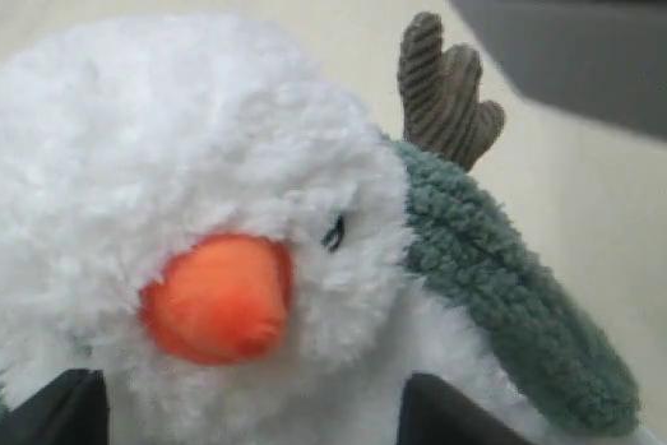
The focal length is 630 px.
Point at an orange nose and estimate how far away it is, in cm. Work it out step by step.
Position in the image: (217, 309)
Endpoints: (216, 237), (216, 364)
Size in the image = 364 - 237 = 127 px
Physical size ≈ 2.2 cm
Depth = focal length * physical size / size in the image = 630 * 2.2 / 127 = 10.9 cm
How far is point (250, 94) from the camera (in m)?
0.115
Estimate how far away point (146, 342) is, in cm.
11.8
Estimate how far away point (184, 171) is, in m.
0.109
